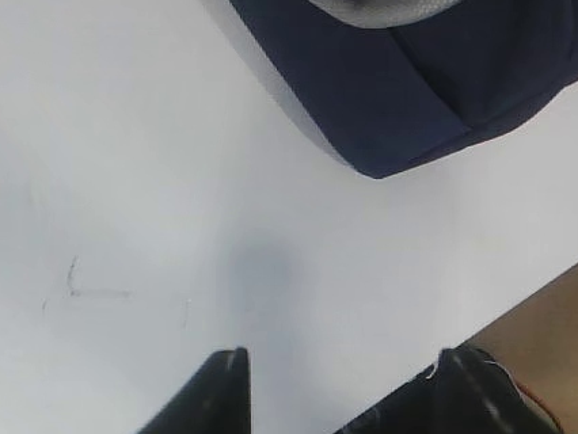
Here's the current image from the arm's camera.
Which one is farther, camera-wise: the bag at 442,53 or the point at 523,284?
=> The point at 523,284, it's more distant.
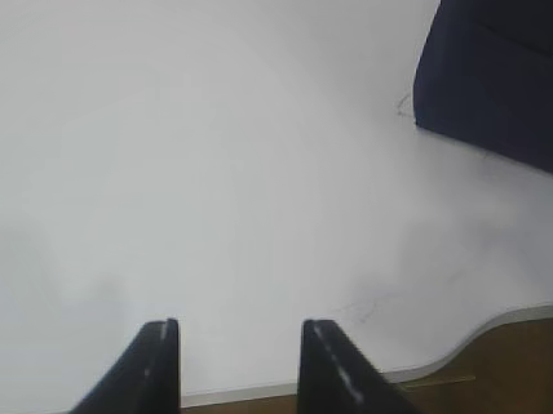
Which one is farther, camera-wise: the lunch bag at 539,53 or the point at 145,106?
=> The point at 145,106, it's more distant.
